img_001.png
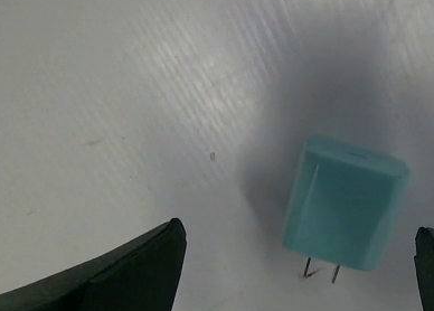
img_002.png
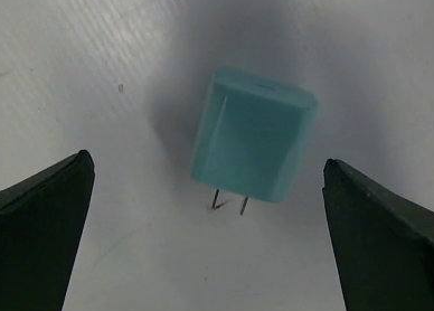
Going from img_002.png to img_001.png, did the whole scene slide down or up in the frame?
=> down
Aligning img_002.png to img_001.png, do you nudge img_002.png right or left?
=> right
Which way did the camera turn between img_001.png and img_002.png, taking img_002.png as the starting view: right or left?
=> left
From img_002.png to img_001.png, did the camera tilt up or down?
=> up
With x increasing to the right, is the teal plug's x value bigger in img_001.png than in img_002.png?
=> yes
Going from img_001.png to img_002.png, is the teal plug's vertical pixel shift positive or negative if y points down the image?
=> negative
